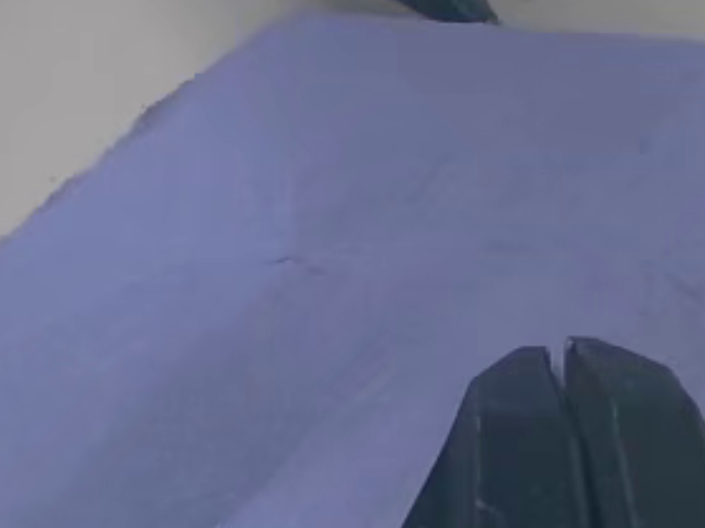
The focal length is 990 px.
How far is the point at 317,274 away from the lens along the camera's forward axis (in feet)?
0.411

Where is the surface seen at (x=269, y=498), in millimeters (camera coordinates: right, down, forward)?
(-9, 25, 107)

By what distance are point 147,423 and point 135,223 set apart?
0.036 m

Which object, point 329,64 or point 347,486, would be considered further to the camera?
point 329,64

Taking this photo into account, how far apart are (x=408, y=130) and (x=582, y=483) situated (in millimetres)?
77

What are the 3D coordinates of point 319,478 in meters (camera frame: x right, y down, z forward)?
(-0.003, 0.023, 0.107)

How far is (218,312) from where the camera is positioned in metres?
0.127

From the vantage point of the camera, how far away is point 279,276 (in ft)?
0.419

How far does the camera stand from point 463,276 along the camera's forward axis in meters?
0.118

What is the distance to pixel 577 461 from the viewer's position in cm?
7.1

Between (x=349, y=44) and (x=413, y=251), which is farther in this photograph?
(x=349, y=44)

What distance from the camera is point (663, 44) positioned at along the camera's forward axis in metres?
0.134

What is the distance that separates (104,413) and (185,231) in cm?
2.9

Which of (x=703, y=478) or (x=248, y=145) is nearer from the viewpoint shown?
(x=703, y=478)

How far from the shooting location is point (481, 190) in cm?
12.6

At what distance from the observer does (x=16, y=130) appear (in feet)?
0.541

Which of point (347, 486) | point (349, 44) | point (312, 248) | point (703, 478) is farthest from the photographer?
point (349, 44)

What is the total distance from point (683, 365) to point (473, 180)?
0.039 metres

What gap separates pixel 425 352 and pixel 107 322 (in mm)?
44

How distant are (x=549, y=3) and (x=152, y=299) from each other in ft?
0.236

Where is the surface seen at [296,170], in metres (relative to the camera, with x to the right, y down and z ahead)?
(-0.007, -0.013, 0.140)

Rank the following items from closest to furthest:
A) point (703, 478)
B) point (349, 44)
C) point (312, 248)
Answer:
point (703, 478), point (312, 248), point (349, 44)

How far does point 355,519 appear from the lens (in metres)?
0.103
